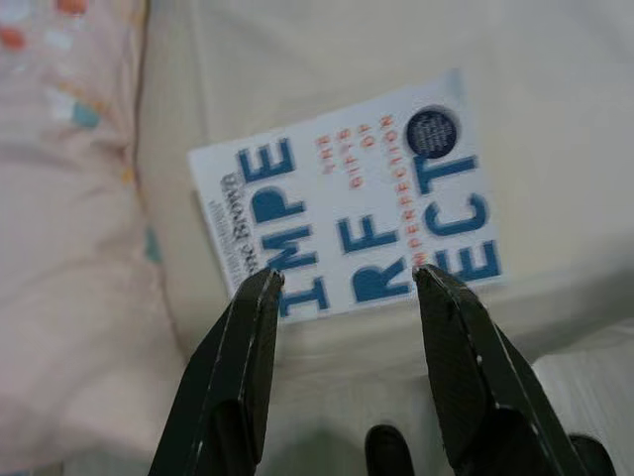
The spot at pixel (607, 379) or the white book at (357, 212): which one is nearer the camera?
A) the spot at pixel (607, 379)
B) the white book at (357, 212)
B
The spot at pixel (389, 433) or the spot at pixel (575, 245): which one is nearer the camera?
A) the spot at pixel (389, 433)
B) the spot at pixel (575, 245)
B
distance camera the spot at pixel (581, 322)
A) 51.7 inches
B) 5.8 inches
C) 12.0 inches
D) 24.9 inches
C
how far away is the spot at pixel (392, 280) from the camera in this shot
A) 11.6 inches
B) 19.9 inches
A
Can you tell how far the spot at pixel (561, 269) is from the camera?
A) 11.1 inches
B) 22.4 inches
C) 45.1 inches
A
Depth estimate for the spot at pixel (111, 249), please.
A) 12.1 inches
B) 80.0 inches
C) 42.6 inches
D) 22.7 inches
A
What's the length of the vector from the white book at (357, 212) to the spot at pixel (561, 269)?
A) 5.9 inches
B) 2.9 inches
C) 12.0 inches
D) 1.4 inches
A
